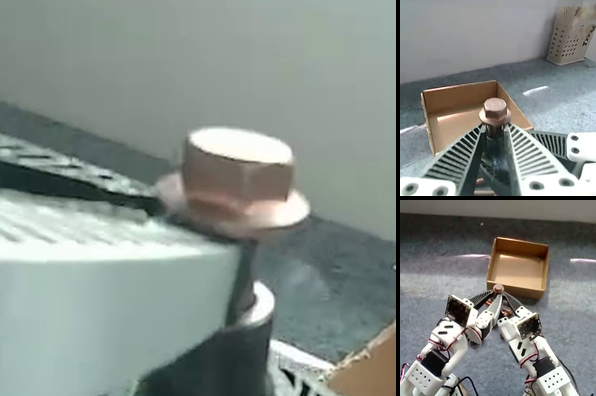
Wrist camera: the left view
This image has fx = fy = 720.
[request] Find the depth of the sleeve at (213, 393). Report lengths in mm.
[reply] Looks like 103 mm.
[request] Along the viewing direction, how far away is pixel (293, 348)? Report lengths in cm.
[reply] 36.6 cm, roughly.
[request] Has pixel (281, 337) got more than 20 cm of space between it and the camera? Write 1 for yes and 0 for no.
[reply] 1
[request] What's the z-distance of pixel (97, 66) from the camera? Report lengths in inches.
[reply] It's about 23.7 in away.
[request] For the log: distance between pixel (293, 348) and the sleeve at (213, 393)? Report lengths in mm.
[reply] About 272 mm.
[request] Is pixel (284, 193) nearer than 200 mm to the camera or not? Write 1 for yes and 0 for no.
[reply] 1
